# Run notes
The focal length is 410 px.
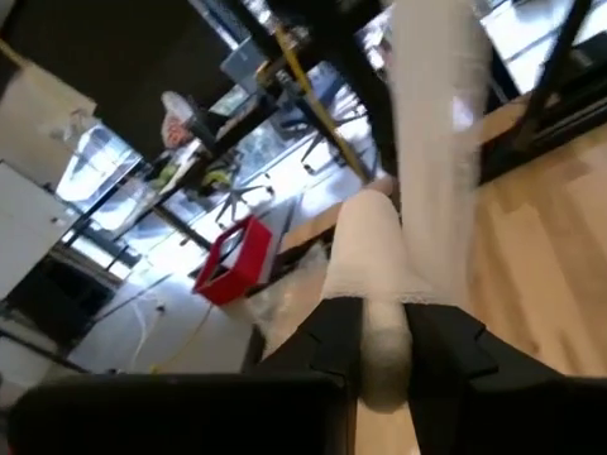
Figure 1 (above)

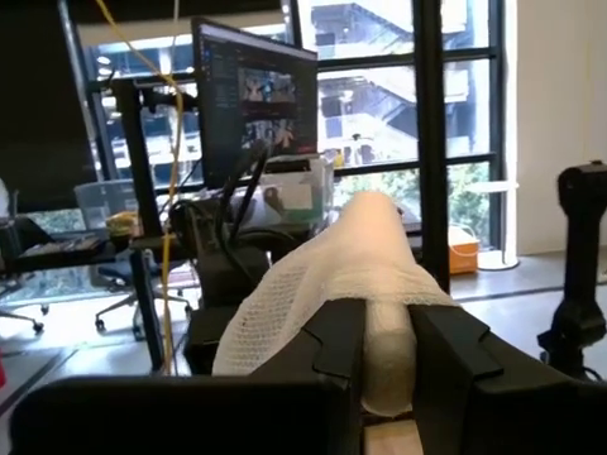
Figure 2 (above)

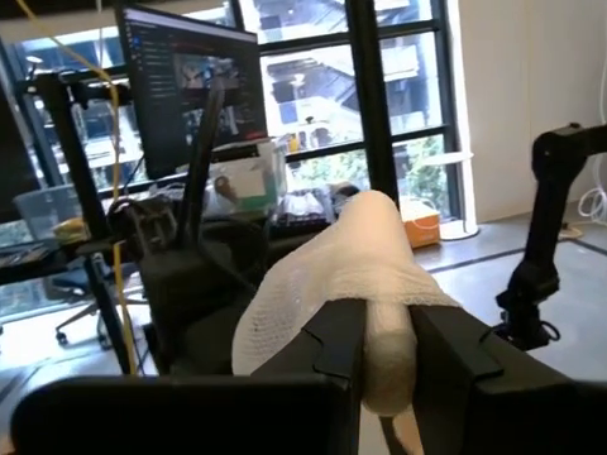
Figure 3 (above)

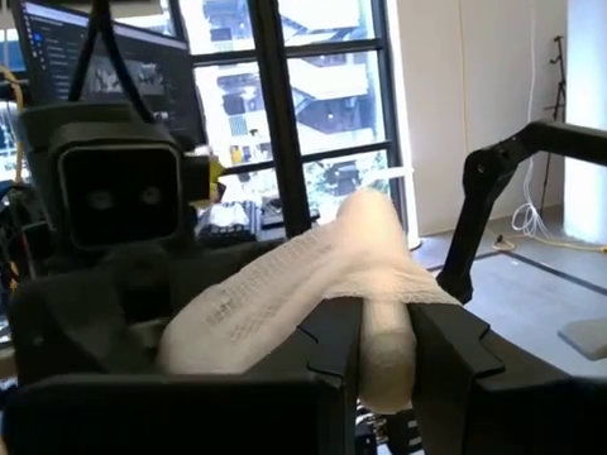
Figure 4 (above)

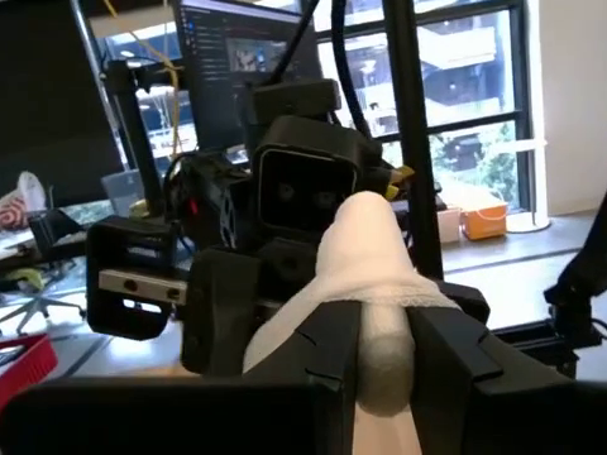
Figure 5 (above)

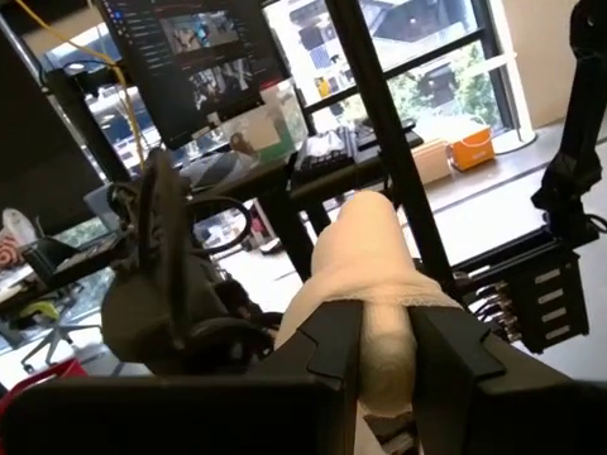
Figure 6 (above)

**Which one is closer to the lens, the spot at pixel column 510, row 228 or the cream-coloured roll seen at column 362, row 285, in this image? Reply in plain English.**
That's the cream-coloured roll seen at column 362, row 285.

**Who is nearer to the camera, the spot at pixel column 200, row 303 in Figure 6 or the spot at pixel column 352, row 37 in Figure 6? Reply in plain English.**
The spot at pixel column 200, row 303 in Figure 6, I think.

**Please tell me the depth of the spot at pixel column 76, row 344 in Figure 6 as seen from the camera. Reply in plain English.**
That's 3.31 m.

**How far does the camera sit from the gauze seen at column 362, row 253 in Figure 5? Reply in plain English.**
Depth: 0.11 m.

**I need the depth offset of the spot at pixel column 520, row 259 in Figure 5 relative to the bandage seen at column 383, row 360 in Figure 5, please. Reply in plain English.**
by 2.51 m

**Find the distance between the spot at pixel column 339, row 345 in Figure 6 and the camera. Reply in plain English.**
Depth: 0.07 m.

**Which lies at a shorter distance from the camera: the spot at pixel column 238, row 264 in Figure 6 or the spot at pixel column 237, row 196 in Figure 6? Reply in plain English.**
The spot at pixel column 237, row 196 in Figure 6, by the look of it.

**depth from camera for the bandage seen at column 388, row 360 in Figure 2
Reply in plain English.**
It's 0.08 m away.

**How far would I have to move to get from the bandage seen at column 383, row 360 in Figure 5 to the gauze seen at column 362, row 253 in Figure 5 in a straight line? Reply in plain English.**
Close to 0.03 m.

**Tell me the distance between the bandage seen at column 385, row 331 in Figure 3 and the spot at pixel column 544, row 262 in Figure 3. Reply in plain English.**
About 0.75 m, straight-line.

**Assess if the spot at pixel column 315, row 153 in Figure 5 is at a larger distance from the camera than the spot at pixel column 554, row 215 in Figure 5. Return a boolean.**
false

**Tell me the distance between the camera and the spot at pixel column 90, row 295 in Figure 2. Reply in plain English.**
Close to 3.30 m.

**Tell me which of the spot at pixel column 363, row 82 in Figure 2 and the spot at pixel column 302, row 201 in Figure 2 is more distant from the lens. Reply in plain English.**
The spot at pixel column 363, row 82 in Figure 2 is farther.

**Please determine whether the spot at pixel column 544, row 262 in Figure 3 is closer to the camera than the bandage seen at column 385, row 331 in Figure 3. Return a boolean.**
false

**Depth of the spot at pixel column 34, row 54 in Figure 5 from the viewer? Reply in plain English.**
That's 3.09 m.

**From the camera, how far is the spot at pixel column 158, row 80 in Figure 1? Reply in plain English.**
Close to 3.42 m.

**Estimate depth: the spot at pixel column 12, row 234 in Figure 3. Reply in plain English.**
Estimated at 2.99 m.

